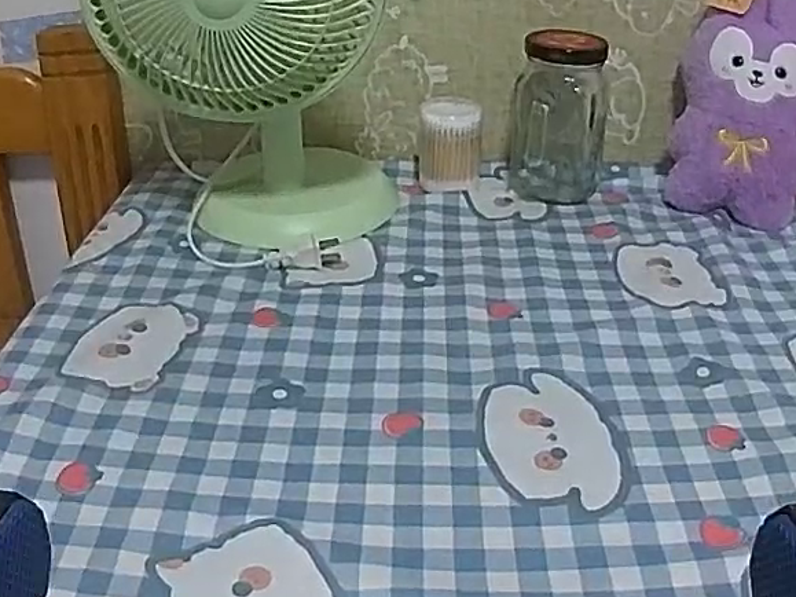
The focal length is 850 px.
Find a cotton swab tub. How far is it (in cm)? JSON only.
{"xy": [450, 145], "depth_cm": 72.3}
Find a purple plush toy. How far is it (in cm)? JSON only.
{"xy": [755, 107], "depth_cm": 66.5}
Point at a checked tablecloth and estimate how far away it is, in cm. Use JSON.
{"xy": [388, 396], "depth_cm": 48.8}
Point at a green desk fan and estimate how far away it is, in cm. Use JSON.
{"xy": [237, 11], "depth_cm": 52.5}
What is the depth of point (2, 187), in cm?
81.3
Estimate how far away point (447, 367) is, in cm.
51.3
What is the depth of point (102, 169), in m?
0.78
